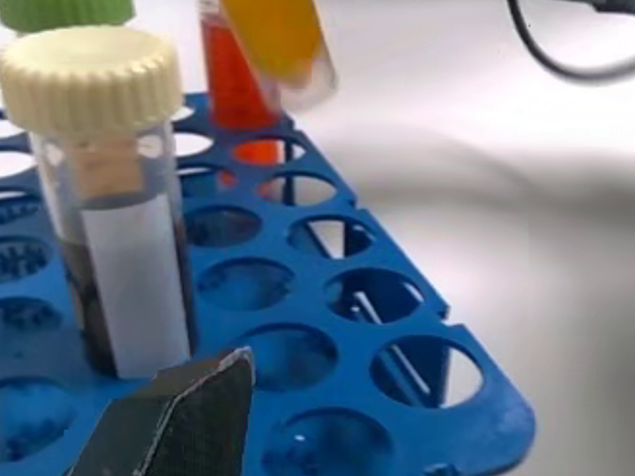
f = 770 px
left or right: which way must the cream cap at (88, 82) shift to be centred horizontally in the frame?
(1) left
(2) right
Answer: (2) right
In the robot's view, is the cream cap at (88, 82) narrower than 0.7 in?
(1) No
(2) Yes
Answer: (1) No
